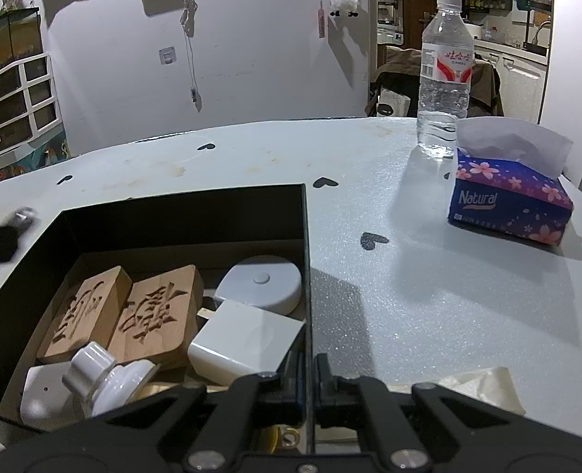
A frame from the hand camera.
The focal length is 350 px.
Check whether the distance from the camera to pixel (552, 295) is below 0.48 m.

Yes

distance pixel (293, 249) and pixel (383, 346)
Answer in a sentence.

A string stretched from pixel (293, 249) to pixel (383, 346) would measure 0.093 m.

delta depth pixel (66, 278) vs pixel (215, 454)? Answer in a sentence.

The depth of pixel (66, 278) exceeds that of pixel (215, 454) by 0.179 m.

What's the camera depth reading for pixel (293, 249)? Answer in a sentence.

Looking through the camera, pixel (293, 249) is about 0.246 m away.

